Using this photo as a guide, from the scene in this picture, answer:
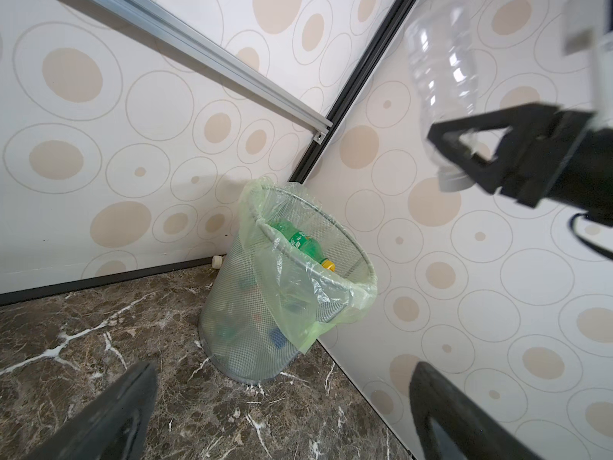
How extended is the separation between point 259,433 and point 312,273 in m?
0.30

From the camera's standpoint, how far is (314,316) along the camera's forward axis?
37.4 centimetres

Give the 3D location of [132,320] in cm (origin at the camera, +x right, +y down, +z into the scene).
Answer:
(-31.4, 15.3, 43.5)

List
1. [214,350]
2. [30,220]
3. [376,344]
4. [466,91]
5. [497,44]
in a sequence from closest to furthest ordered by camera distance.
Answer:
[466,91] → [30,220] → [214,350] → [497,44] → [376,344]

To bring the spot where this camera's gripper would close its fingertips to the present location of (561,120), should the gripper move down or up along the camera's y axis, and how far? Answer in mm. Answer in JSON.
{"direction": "up", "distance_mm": 121}

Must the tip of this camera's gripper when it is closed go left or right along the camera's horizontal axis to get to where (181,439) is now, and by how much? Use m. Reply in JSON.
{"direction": "left", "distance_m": 0.171}

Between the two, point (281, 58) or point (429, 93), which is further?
point (281, 58)

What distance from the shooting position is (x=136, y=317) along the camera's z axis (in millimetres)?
441

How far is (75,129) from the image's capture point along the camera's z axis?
12.43 inches

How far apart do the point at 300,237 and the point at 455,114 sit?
1.057 ft

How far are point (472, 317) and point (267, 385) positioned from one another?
461mm

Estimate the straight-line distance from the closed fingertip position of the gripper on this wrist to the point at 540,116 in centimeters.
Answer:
24.0

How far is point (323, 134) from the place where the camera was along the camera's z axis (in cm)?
70.4

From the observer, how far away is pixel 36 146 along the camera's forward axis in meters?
0.30

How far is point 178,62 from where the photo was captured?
1.171ft

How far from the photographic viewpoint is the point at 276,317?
1.288 ft

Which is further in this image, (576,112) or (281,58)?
(281,58)

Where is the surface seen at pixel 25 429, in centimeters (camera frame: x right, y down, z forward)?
(-32.5, 21.6, 26.5)

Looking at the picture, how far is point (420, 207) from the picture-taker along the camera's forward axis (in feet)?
2.09

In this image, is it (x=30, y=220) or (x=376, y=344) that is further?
(x=376, y=344)

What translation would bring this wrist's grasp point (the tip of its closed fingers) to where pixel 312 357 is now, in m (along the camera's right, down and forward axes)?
(0.020, 0.243, 0.542)

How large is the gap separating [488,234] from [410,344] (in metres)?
0.30

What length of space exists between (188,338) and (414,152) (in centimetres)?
62.7

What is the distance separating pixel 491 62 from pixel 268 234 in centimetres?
57.6

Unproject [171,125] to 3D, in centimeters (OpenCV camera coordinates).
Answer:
(-22.7, -16.3, 40.9)

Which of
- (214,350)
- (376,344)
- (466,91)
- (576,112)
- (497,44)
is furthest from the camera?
(376,344)

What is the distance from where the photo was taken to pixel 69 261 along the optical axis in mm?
422
